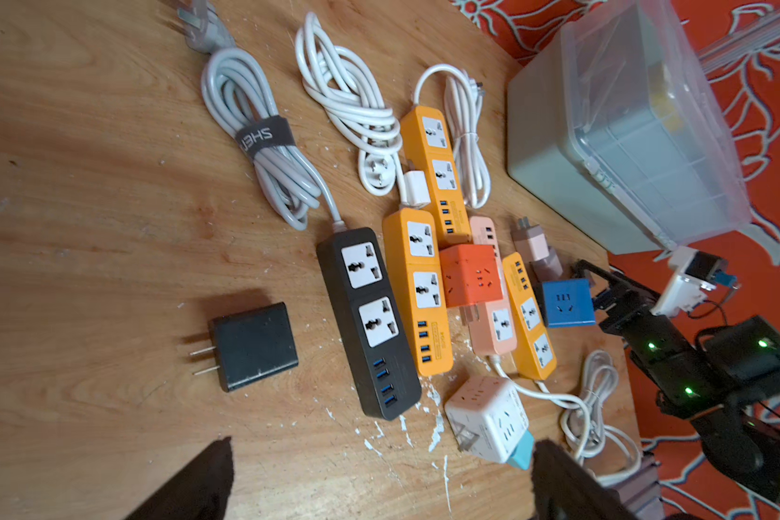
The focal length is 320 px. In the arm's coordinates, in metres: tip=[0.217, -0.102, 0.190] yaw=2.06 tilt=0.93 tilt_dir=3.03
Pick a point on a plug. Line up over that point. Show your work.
Plug: at (254, 345)
Spot straight below the gripper: (234, 401)
Offset right in the image ~ 0.005 m
Offset up in the image ~ 0.036 m
Image right, in the arm's axes = (cos(yaw), sin(yaw)) = (cos(2.06), sin(2.06)) = (-0.470, 0.883)
Image up, in the arm's axes = (-sin(yaw), cos(yaw)) = (-0.883, -0.470)
Move = offset right * image right + offset up * image up = 0.005 * (-0.470, 0.883) + 0.036 * (-0.883, -0.470) = (-0.034, -0.013) m
Goal = tip + move = (0.217, -0.102) + (-0.034, -0.013) = (0.183, -0.115) m
Distance to move = sqrt((-0.034)**2 + (-0.013)**2) = 0.036 m
Lined up already (within 0.02 m)? 0.036 >= 0.02, so no
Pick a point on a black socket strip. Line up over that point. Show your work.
Black socket strip: at (366, 320)
Spot straight below the gripper: (234, 401)
Offset right in the image ~ 0.093 m
Offset up in the image ~ 0.058 m
Image right, in the arm's axes = (cos(yaw), sin(yaw)) = (cos(2.06), sin(2.06)) = (-0.470, 0.883)
Image up, in the arm's axes = (-sin(yaw), cos(yaw)) = (-0.883, -0.470)
Move = offset right * image right + offset up * image up = 0.093 * (-0.470, 0.883) + 0.058 * (-0.883, -0.470) = (-0.095, 0.055) m
Goal = tip + move = (0.217, -0.102) + (-0.095, 0.055) = (0.122, -0.047) m
Distance to move = sqrt((-0.095)**2 + 0.055**2) = 0.110 m
Lined up already (within 0.02 m)? 0.110 >= 0.02, so no
